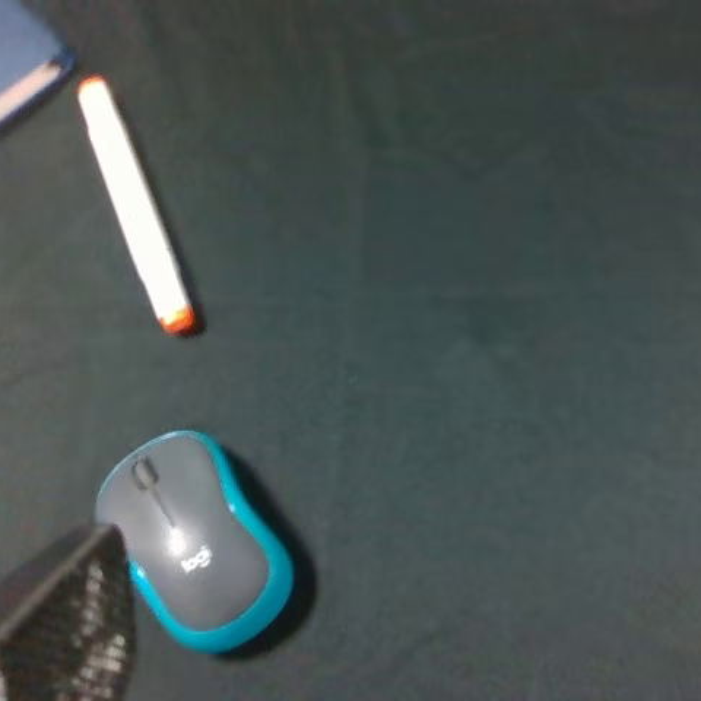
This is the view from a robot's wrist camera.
Is the mouse positioned to the left or right of the gripper in this frame?
left

In this picture, the pen is left of the gripper or right?
left

How far forward of the tool tip is the mouse, along the tool axis (centimetres)?
19.9 cm

If the hand keeps moving straight where it points, how far until the fingertips are level with the pen (centimetres)?
33.5 cm

